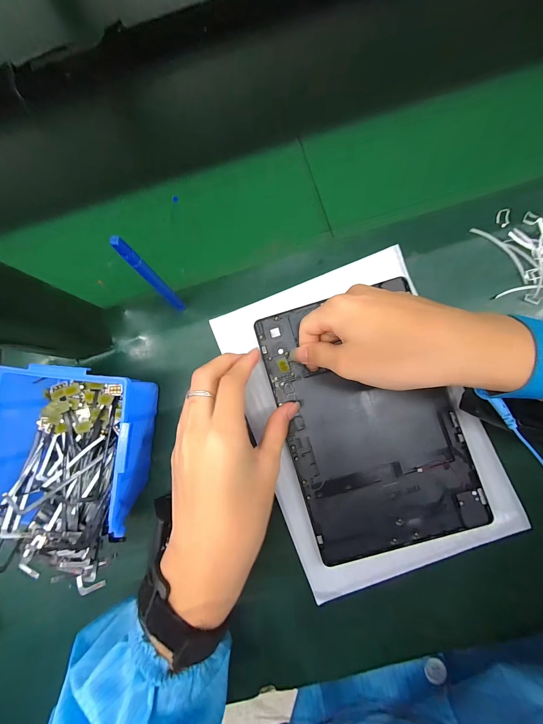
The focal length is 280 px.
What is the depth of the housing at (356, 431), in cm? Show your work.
Opposite edges: (314, 303), (392, 551)
Actual span ≈ 24.7 cm
Span in the image = √((392 - 314)² + (551 - 303)²) = 260 px
Distance from the camera = focal length · actual span / span in the image = 280 · 24.7 / 260 = 26.6 cm
